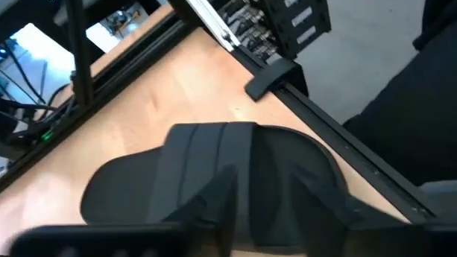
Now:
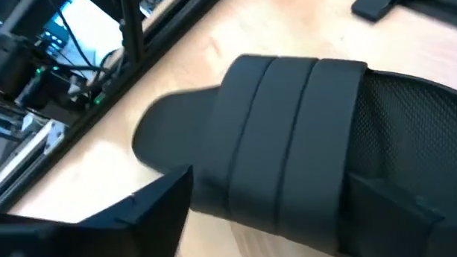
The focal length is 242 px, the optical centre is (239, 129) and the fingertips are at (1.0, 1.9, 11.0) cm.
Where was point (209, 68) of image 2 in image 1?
[148, 118]
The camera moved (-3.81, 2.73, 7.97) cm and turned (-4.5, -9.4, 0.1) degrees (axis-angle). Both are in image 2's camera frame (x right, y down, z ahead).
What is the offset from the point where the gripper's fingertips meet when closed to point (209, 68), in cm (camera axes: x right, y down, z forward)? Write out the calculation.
In image 1: (148, 118)
Lens distortion: small
With the camera's turn undone = (148, 118) rotated by (4.5, 9.4, -0.1) degrees = (191, 100)
Parallax in y = 100 - 68 = 32 px
Pixels from centre = 100 - 129 = -29 px
Depth = (focal length × move down - pixels from centre × move ahead) / parallax = (242 × 2.73 - (-29) × 7.97) / 32 = (660.66 - (-231.13)) / 32 = 891.79 / 32 = 27.9 cm
Right of the camera = (x - centre x) × depth / focal length = (209 - 239) × 27.9 / 242 = -3.5 cm
Down from the camera = (y - centre y) × depth / focal length = (68 - 129) × 27.9 / 242 = -7.0 cm
From the fingertips = (right, down, depth) - fingertips = (-3.5, -7.0, 27.9) - (1.0, 1.9, 11.0) = (-4.5, -8.9, 16.9) cm
Would closing now pinch that exact spot? no
